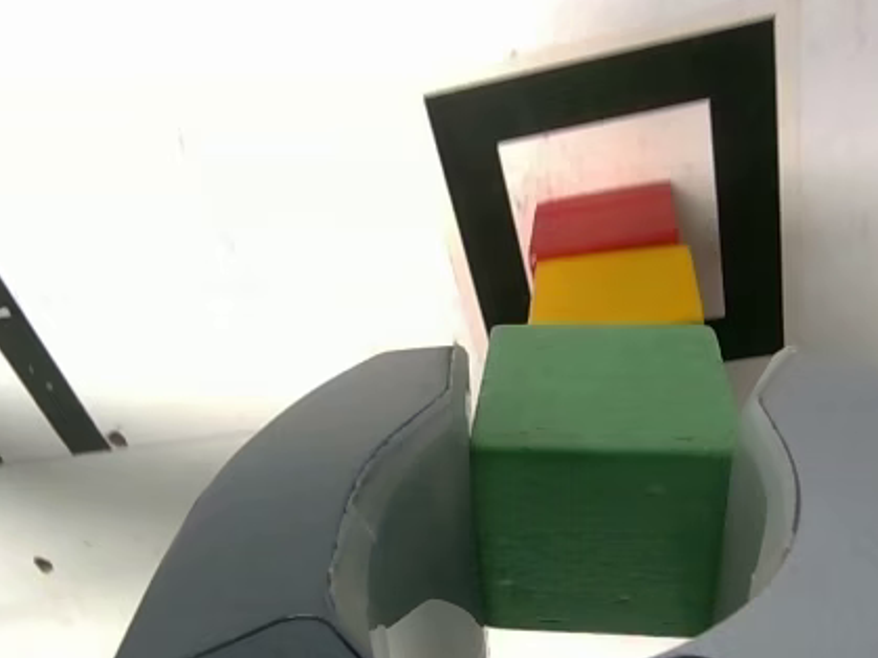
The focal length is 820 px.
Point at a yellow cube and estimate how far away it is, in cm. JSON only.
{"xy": [640, 283], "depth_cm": 20.1}
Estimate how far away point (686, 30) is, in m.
0.219
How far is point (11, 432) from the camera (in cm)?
34.3
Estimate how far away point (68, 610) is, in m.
0.417
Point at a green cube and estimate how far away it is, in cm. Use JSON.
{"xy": [568, 514], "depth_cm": 11.5}
